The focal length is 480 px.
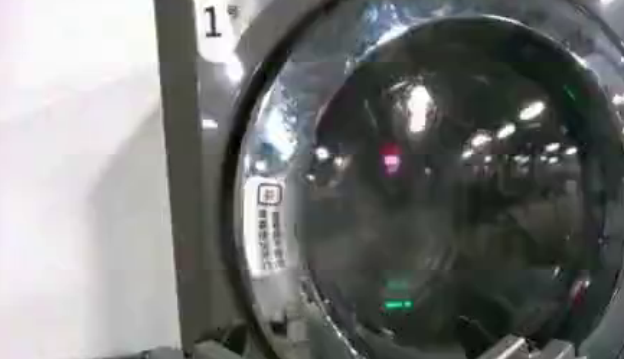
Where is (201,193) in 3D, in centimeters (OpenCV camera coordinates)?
(-12.1, 1.7, 53.0)

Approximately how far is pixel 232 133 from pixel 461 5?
0.32 meters

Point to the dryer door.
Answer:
(450, 163)

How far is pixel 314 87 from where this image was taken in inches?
21.82

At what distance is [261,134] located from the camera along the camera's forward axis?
1.768ft

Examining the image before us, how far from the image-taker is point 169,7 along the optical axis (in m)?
0.53

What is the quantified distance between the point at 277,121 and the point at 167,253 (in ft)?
2.63

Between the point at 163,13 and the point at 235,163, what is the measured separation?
17.5 centimetres

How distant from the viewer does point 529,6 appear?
1.942 feet

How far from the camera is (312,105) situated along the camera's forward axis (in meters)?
0.55

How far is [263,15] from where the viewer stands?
548mm

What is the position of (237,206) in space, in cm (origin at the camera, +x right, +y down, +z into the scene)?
(-8.2, 3.1, 53.1)

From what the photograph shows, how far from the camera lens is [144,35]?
1.26 m

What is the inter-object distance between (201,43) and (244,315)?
0.30 m

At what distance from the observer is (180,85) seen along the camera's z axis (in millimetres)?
533
